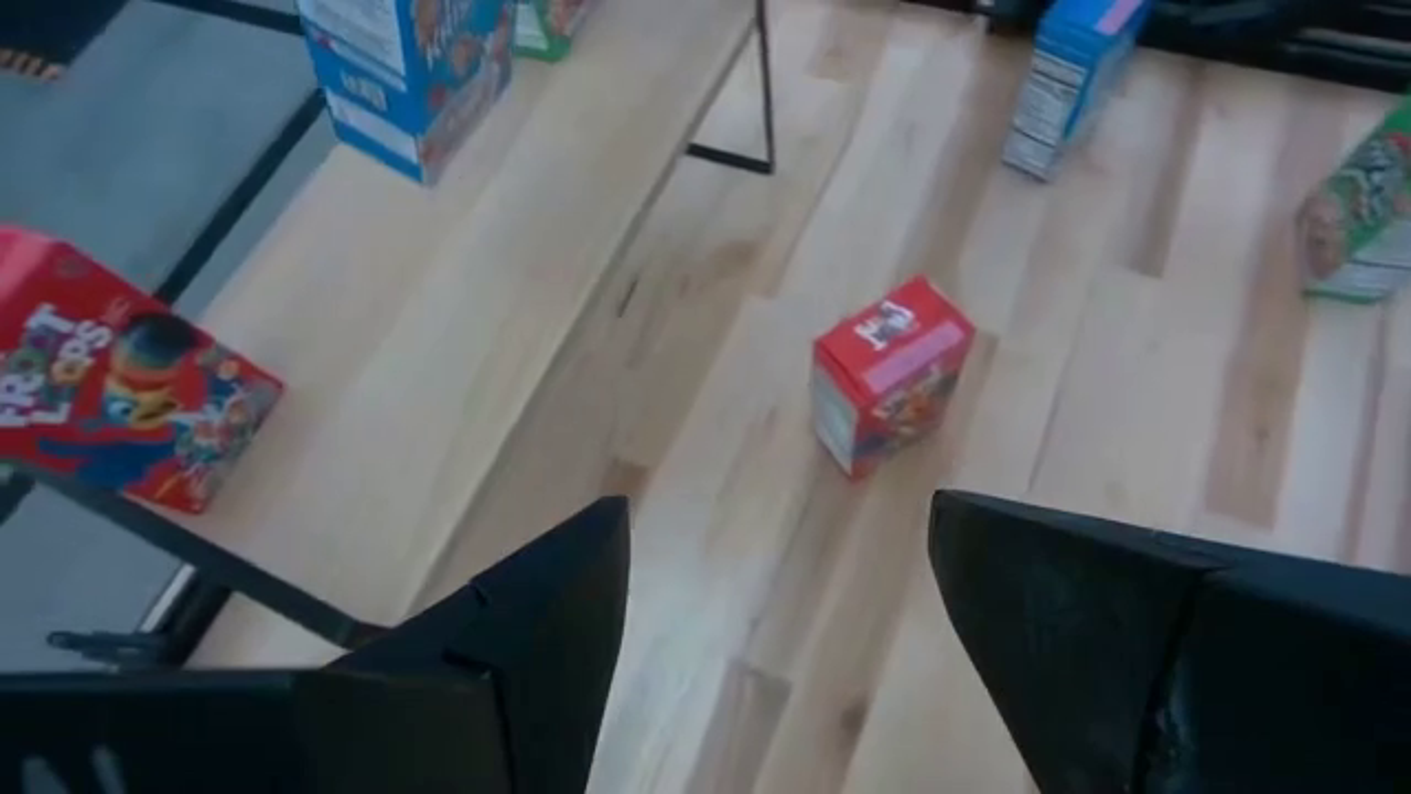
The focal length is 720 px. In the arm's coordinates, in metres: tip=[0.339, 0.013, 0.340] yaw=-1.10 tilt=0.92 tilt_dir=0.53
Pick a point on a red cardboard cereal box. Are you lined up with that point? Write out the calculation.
Red cardboard cereal box: pixel (135, 404)
Spot straight below the gripper: (787, 767)
Gap right in the image ≈ -0.256 m
Gap up in the image ≈ 0.112 m
Image right, in the arm's axes = (cos(yaw), sin(yaw)) = (cos(-1.10), sin(-1.10)) = (0.454, -0.891)
Image up, in the arm's axes = (-sin(yaw), cos(yaw)) = (0.891, 0.454)
Move = gap right × image right + gap up × image up = -0.256 × (0.454, -0.891) + 0.112 × (0.891, 0.454) = (-0.016, 0.279) m
New position = tip + move = (0.339, 0.013) + (-0.016, 0.279) = (0.323, 0.292) m
Distance to move = √((-0.016)² + 0.279²) = 0.279 m
Lined up (within 0.02 m)? 0.279 ≥ 0.02, so no
